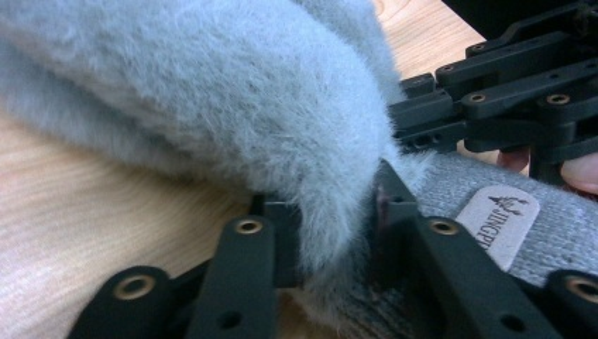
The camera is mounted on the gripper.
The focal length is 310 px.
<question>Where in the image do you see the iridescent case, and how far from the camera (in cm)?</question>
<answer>This photo doesn't show any iridescent case.</answer>
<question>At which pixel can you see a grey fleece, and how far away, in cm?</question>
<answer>(212,91), 8 centimetres</answer>
